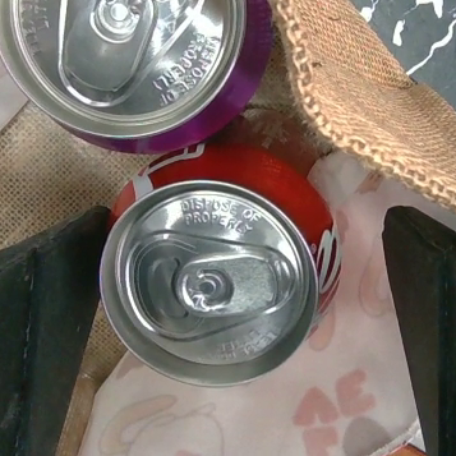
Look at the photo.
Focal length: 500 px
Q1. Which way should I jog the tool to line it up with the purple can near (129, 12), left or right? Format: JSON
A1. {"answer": "left"}

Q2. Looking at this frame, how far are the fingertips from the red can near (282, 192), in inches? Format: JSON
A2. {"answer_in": 1.1}

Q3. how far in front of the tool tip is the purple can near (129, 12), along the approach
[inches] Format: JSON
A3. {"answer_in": 0.3}

